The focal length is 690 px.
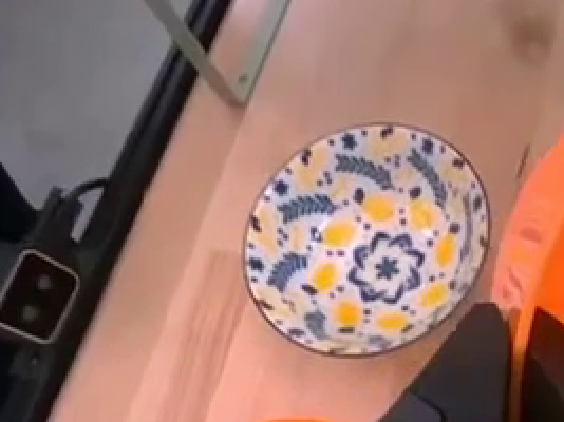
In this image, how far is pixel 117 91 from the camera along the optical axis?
6.088ft

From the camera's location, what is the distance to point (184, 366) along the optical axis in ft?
1.315

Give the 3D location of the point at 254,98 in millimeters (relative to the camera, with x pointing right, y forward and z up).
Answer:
(-15, 482, 76)

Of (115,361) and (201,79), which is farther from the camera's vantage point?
(201,79)

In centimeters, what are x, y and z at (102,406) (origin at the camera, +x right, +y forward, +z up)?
(-9.7, 40.9, -11.0)

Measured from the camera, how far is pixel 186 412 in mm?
387

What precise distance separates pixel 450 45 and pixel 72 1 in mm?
1889

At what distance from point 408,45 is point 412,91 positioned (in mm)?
39

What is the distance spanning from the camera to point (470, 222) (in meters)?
0.331

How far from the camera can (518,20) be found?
1.418ft

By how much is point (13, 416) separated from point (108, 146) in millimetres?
1383

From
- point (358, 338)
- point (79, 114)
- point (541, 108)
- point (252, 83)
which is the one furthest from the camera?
point (79, 114)

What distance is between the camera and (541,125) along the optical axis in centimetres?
38.8

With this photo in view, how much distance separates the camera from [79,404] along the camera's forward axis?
1.362 feet

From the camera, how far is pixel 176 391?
39.6cm

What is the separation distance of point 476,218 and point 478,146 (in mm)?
87

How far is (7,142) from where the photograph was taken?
1.907m

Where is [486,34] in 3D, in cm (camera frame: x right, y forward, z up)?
(13.4, 43.6, 11.6)

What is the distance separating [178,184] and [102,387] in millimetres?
133

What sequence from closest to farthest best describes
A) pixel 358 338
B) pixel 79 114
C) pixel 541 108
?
pixel 358 338
pixel 541 108
pixel 79 114

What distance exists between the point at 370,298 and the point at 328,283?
25 millimetres

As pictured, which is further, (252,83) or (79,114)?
(79,114)

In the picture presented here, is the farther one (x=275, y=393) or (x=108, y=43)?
(x=108, y=43)
